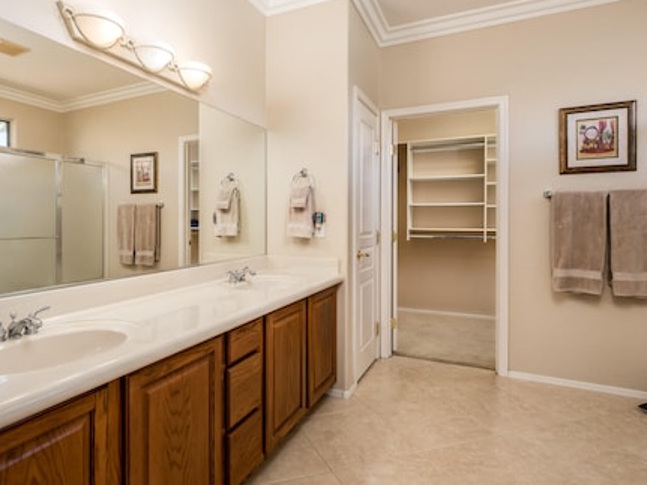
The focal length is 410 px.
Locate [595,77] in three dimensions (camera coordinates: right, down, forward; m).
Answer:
(1.80, -1.11, 3.05)

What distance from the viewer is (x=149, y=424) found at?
1094 millimetres

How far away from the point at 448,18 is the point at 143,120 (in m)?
2.57

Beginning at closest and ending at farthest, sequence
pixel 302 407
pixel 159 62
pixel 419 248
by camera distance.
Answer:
pixel 159 62 < pixel 302 407 < pixel 419 248

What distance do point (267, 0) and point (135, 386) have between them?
271 cm

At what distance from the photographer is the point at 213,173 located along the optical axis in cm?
234

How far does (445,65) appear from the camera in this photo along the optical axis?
3.38 m

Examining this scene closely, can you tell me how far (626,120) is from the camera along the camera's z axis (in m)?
2.97

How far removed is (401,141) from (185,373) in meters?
4.34

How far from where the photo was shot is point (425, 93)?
134 inches

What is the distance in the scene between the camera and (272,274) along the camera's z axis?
9.00 ft

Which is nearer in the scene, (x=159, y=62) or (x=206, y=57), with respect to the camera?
(x=159, y=62)

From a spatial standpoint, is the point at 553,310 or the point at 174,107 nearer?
the point at 174,107

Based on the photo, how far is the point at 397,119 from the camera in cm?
357

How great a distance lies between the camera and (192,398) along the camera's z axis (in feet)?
4.20

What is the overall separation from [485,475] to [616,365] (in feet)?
5.33

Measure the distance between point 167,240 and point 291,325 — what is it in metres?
0.75

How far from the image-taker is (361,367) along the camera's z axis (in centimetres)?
305

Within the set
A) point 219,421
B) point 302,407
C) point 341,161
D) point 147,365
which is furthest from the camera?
point 341,161

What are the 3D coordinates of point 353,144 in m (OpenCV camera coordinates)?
(0.18, -0.64, 2.79)

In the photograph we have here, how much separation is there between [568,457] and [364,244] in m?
1.65

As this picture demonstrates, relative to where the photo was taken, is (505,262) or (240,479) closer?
(240,479)

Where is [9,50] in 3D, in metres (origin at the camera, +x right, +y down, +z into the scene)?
(-1.05, -0.64, 1.27)
